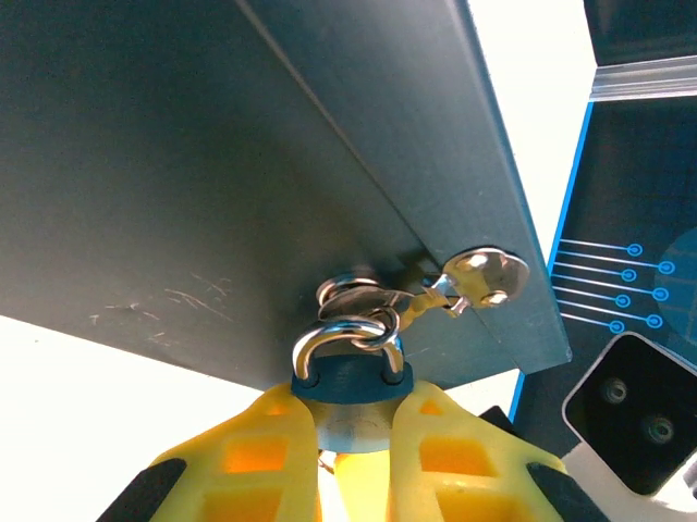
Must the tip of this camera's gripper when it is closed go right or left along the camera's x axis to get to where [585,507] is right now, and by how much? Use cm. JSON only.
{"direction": "right", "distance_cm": 2.9}

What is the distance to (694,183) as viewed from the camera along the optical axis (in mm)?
565

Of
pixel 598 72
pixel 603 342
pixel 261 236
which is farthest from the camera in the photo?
pixel 598 72

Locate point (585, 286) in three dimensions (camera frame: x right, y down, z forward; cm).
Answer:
(34.3, 3.8, 60.9)

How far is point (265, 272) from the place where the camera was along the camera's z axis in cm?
7.6

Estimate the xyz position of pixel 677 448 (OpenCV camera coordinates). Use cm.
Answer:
(10.0, 5.7, 12.7)

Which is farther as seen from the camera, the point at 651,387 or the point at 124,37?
the point at 651,387

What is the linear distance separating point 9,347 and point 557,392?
63.0cm

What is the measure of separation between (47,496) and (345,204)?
6.38 inches

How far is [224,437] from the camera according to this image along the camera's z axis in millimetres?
69

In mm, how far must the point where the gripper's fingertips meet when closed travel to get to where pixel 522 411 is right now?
604

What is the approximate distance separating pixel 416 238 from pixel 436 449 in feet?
0.114

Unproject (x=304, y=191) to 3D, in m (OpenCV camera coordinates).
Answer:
(-0.006, -0.010, 0.061)

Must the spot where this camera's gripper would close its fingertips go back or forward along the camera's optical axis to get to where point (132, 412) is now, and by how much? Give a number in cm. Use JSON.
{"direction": "forward", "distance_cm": 7.2}

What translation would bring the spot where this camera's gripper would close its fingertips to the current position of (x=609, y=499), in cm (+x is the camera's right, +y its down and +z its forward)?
(8.2, 4.3, 4.1)

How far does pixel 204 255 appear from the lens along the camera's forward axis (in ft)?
0.236

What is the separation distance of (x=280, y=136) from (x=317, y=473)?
47 millimetres

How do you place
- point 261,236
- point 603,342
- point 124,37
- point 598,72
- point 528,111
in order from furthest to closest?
point 598,72, point 603,342, point 528,111, point 261,236, point 124,37

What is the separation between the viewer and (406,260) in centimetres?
7.4

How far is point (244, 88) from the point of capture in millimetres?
48

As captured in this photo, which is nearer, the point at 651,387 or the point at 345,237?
the point at 345,237

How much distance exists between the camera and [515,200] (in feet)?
0.200

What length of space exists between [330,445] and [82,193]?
5.3 centimetres

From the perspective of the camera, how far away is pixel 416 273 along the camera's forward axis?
0.078m

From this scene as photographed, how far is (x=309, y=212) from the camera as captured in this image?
6.5 centimetres

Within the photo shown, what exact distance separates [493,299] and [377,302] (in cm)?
2.1
